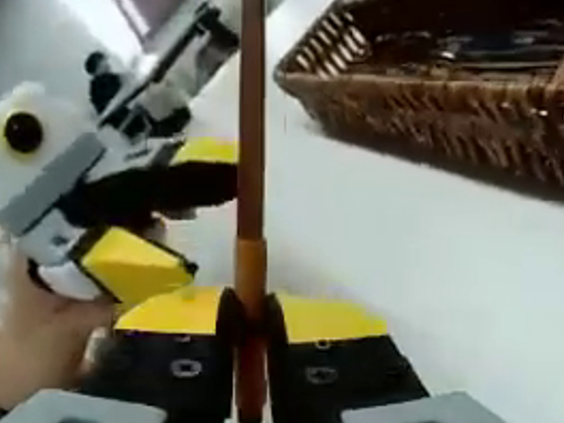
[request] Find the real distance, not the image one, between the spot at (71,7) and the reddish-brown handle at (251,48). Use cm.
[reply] 419.2 cm.
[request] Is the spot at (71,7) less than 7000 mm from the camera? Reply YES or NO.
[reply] YES.
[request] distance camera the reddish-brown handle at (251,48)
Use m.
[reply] 0.109 m.
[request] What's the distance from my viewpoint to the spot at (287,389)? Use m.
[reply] 0.081 m.
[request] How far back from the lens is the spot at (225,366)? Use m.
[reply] 0.089 m.
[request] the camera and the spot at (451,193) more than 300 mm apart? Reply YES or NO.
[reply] NO.
